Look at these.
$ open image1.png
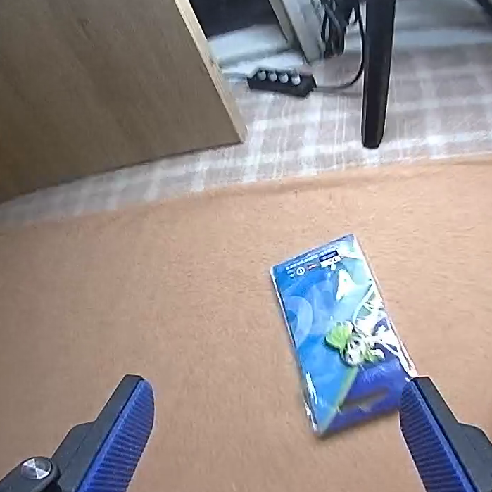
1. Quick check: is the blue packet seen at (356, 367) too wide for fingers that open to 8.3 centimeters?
No.
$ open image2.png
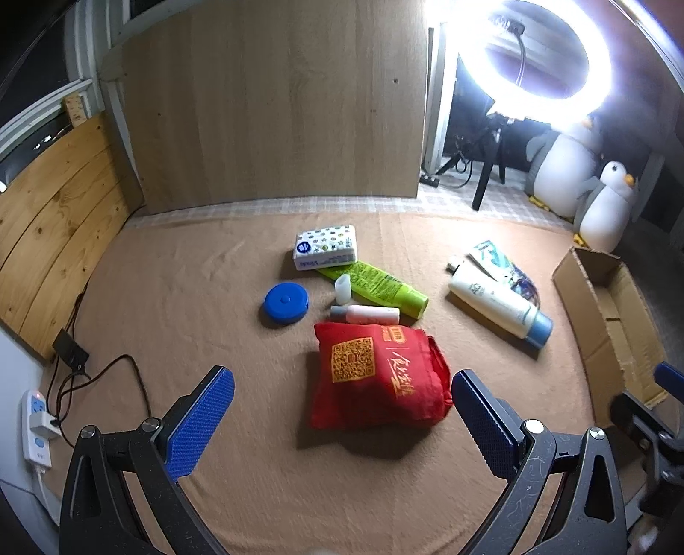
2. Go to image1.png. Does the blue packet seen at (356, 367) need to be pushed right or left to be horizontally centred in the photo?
left
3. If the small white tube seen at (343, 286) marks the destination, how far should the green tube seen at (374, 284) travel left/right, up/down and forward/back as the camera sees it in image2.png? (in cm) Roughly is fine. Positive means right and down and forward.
-4, +0, -2
